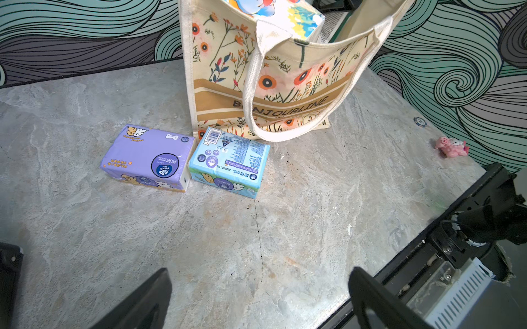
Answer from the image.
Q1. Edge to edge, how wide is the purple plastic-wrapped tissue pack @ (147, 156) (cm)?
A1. 14.1 centimetres

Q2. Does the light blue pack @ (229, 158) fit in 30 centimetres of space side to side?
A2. yes

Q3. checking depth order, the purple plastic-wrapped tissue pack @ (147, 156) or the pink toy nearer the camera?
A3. the purple plastic-wrapped tissue pack

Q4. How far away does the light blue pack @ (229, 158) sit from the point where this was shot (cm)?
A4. 35.4 centimetres

